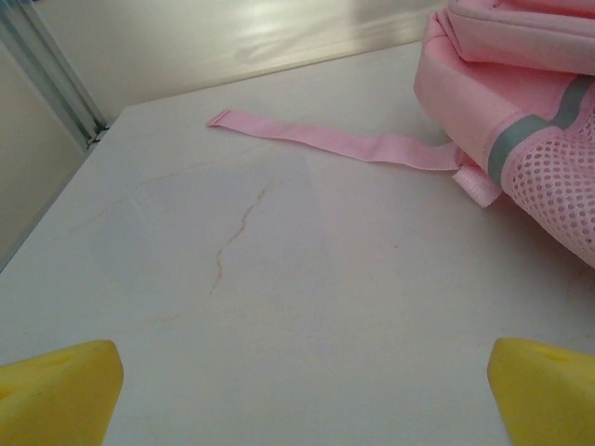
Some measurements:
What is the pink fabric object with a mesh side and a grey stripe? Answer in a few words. A bag, probably a backpack
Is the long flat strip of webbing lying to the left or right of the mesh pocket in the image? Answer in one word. Left
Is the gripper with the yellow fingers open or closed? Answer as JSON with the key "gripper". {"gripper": "open"}
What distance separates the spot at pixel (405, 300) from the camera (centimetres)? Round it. Depth: 19 cm.
